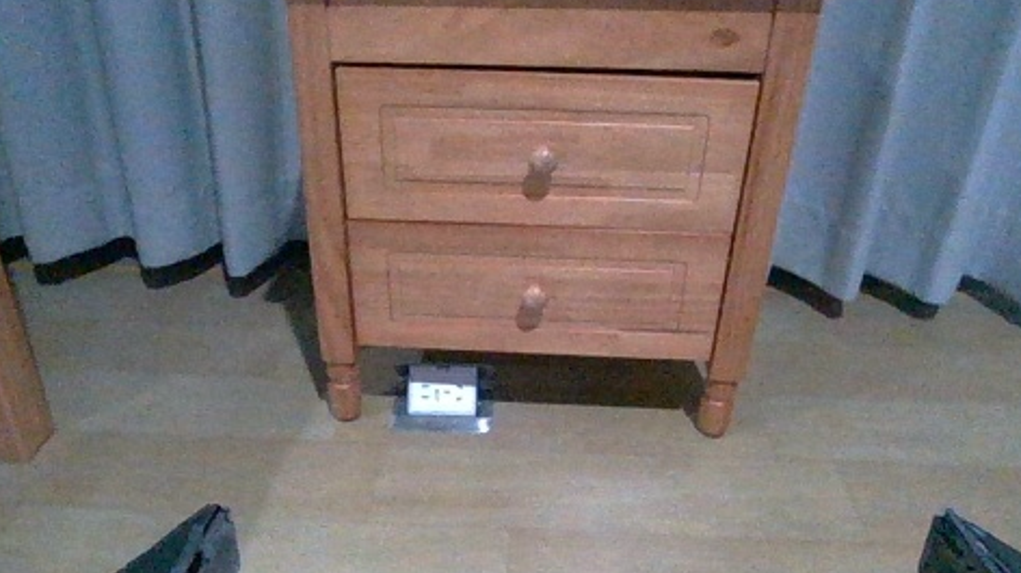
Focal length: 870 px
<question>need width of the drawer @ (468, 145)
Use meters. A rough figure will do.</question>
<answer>The span of the drawer @ (468, 145) from edge to edge is 0.14m.</answer>
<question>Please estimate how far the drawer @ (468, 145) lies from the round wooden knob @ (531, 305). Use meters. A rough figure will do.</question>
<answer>The distance of the drawer @ (468, 145) from the round wooden knob @ (531, 305) is about 0.17m.</answer>
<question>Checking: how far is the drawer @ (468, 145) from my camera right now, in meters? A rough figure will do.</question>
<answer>From the lens, the drawer @ (468, 145) is about 0.80m away.</answer>
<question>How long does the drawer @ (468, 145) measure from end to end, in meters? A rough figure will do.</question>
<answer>The estimate for the length of the drawer @ (468, 145) is 0.37m.</answer>
